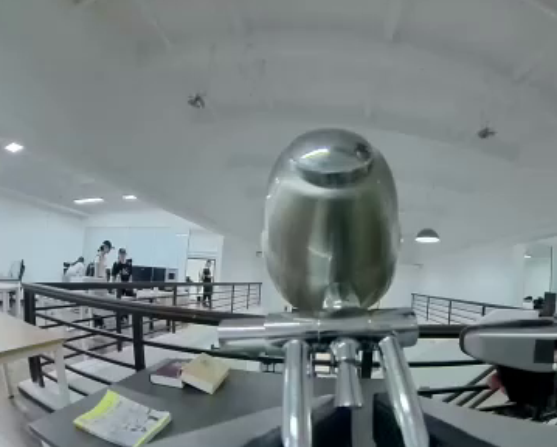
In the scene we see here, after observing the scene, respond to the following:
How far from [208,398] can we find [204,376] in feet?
0.322

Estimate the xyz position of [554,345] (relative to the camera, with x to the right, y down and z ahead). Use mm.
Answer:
(189, 77, 73)

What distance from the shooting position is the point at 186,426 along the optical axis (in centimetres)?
57.6

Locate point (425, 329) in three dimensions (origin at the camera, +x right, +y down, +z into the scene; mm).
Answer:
(776, 560, 994)

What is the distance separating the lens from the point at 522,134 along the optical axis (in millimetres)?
1634

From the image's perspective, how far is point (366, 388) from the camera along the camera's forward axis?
2.670 feet

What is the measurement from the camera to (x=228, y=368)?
3.260 feet

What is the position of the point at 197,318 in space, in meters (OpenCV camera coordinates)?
(-0.471, 0.504, 1.269)

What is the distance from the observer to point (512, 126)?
1.655m

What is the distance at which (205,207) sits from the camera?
4.851 metres

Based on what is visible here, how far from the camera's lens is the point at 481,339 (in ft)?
0.403

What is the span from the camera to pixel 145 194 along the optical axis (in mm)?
3501

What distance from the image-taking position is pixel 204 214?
486.8 centimetres
